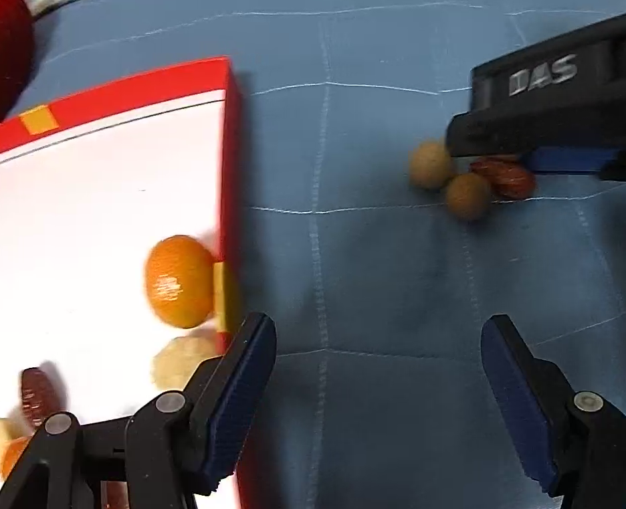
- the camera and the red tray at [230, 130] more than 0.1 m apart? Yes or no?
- yes
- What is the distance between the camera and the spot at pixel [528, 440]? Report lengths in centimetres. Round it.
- Somewhere near 7 cm.
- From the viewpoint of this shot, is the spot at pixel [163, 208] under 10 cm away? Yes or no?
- no
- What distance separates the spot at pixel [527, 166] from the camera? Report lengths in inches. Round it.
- 7 in from the camera.
